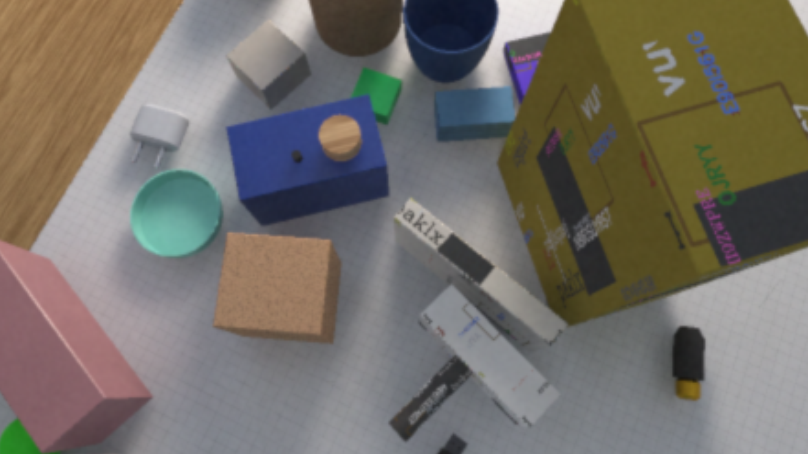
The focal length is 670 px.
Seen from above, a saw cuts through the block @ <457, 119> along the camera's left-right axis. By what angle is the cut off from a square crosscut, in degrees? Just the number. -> 86
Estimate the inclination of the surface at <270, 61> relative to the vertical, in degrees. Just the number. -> 90
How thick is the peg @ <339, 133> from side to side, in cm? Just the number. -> 2.7
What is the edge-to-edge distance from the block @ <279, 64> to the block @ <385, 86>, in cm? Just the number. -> 4.3
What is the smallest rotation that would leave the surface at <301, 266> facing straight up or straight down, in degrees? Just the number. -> 0
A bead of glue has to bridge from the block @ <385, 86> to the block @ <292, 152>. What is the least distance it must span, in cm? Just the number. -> 1.0
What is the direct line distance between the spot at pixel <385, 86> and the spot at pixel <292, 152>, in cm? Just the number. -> 11.8
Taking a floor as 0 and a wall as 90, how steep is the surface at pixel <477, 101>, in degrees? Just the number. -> 0
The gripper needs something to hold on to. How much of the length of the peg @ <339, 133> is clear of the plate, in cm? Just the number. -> 1.6
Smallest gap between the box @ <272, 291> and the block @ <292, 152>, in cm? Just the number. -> 2.4
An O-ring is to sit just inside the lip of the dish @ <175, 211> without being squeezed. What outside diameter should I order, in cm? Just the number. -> 6.6
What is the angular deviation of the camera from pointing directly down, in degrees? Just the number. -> 13
